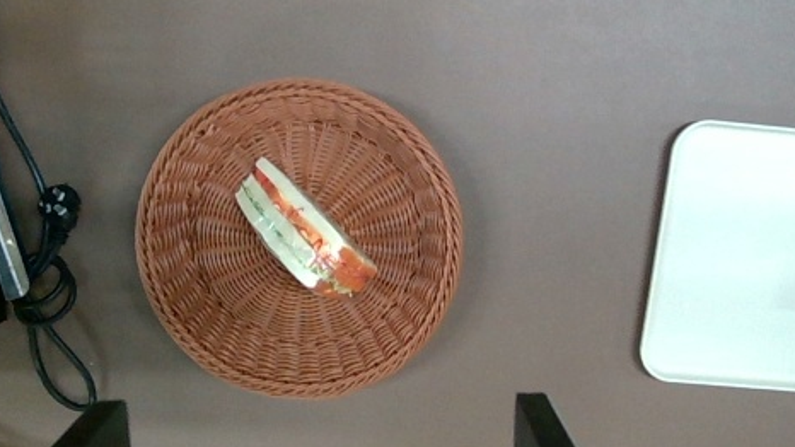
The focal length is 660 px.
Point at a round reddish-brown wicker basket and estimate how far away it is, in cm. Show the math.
Pixel: (200, 296)
Opposite edges: (135, 239), (463, 239)
Apparent size = 463 - 135 = 328 px
Actual size ~ 29.1 cm
Distance from the camera = focal length * actual size / apparent size = 660 * 29.1 / 328 = 58.6 cm
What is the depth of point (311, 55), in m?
0.621
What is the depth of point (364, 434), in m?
0.680
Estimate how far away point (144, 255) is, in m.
0.586
